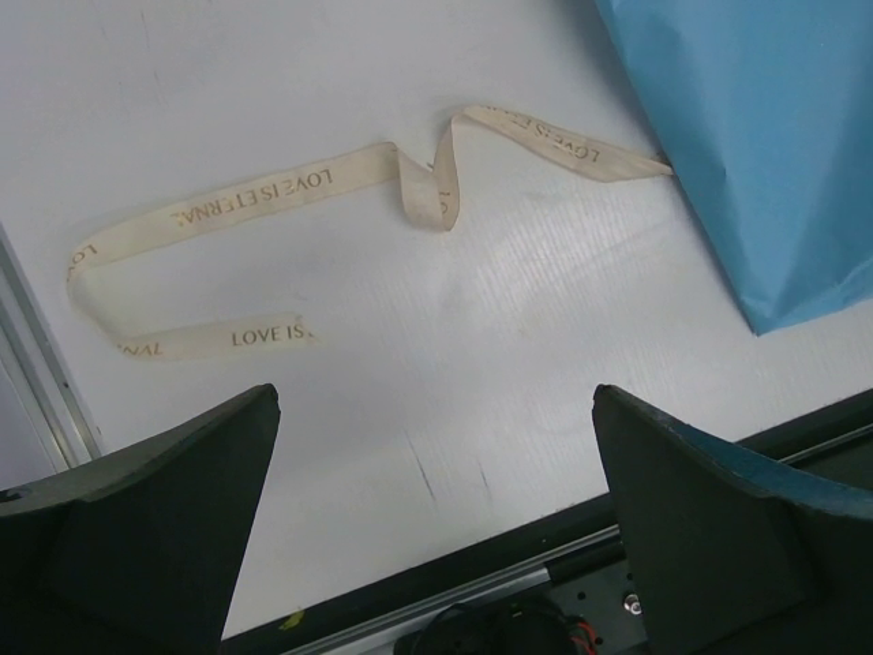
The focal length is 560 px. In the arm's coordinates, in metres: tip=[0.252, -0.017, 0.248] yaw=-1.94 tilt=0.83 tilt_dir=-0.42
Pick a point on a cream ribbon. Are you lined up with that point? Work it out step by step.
Cream ribbon: pixel (431, 198)
Spot straight below the gripper: (415, 353)
Offset right in the image ≈ 0.012 m
Offset up in the image ≈ 0.108 m
Image right, in the arm's axes = (cos(yaw), sin(yaw)) = (cos(-1.94), sin(-1.94)) = (-0.361, -0.933)
Image up, in the arm's axes = (-sin(yaw), cos(yaw)) = (0.933, -0.361)
Move = offset right × image right + offset up × image up = 0.012 × (-0.361, -0.933) + 0.108 × (0.933, -0.361) = (0.096, -0.050) m
Target = tip + move = (0.252, -0.017) + (0.096, -0.050) = (0.348, -0.067) m
Distance to move = √(0.096² + (-0.050)²) = 0.108 m
Lined up (within 0.02 m)? 0.108 ≥ 0.02, so no
